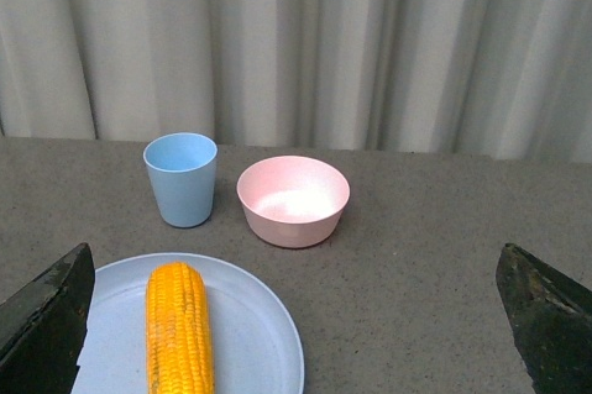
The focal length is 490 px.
Q1. Nudging the corn sideways with fingers on its right side in the camera's view: away from the gripper or toward the gripper? Return JSON.
A1. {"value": "away from the gripper"}

Q2. Which direction in the picture, left or right, would the corn travel if it were pushed directly away from the gripper? Return JSON.
A2. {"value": "left"}

